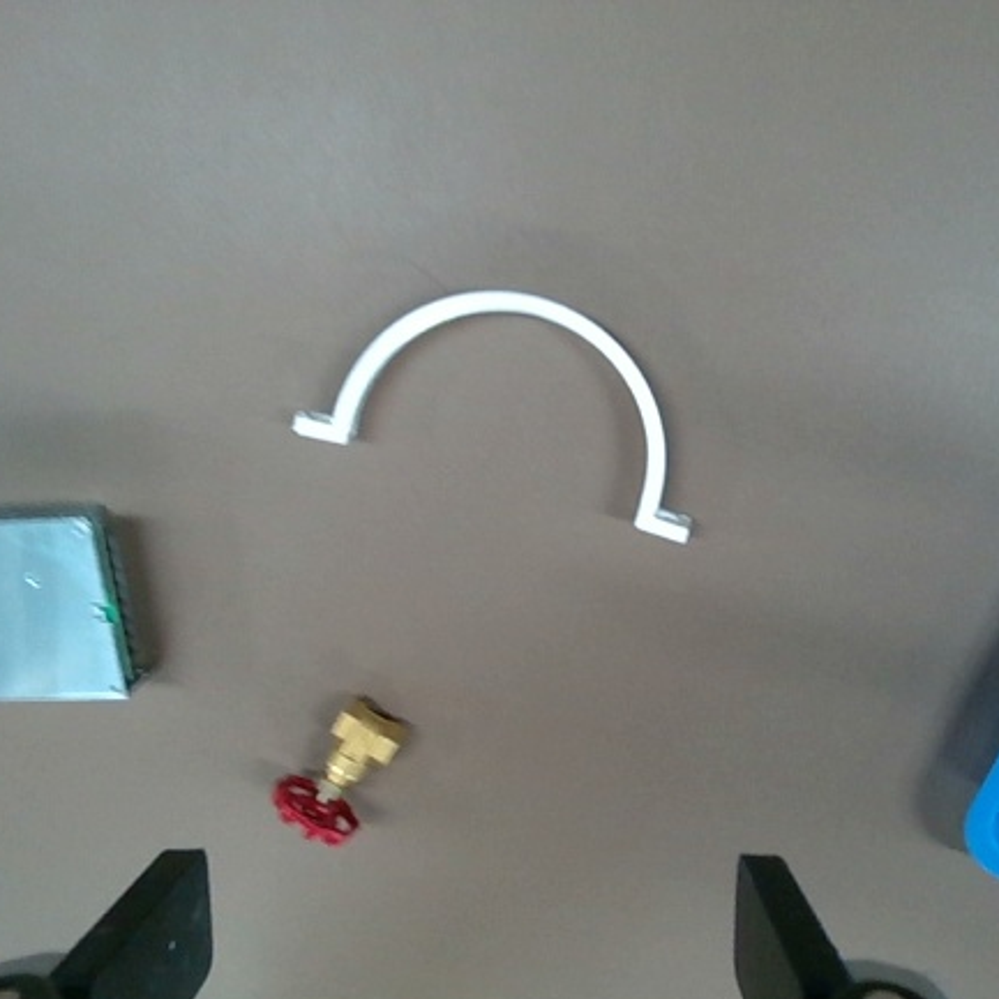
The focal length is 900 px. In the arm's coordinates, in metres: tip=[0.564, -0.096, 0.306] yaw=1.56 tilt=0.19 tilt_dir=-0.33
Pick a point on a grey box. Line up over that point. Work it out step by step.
Grey box: pixel (1, 605)
Where the gripper would land: (544, 523)
Offset right in the picture ≈ -0.278 m
Offset up in the picture ≈ -0.034 m
Picture right, in the arm's axes = (cos(yaw), sin(yaw)) = (cos(1.56), sin(1.56)) = (0.011, 1.000)
Picture up, in the arm's axes = (-sin(yaw), cos(yaw)) = (-1.000, 0.011)
Move = offset right × picture right + offset up × picture up = -0.278 × (0.011, 1.000) + (-0.034) × (-1.000, 0.011) = (0.031, -0.278) m
Target = tip + move = (0.564, -0.096) + (0.031, -0.278) = (0.595, -0.374) m
Distance to move = √(0.031² + (-0.278)²) = 0.280 m
Lined up to begin with (within 0.02 m)? 0.280 ≥ 0.02, so no
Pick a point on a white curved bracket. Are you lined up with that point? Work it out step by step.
White curved bracket: pixel (314, 425)
Where the gripper would land: (544, 523)
Offset right in the picture ≈ -0.109 m
Offset up in the picture ≈ 0.055 m
Picture right, in the arm's axes = (cos(yaw), sin(yaw)) = (cos(1.56), sin(1.56)) = (0.011, 1.000)
Picture up, in the arm's axes = (-sin(yaw), cos(yaw)) = (-1.000, 0.011)
Move = offset right × picture right + offset up × picture up = -0.109 × (0.011, 1.000) + 0.055 × (-1.000, 0.011) = (-0.056, -0.108) m
Target = tip + move = (0.564, -0.096) + (-0.056, -0.108) = (0.508, -0.204) m
Distance to move = √((-0.056)² + (-0.108)²) = 0.122 m
Lined up (within 0.02 m)? 0.122 ≥ 0.02, so no
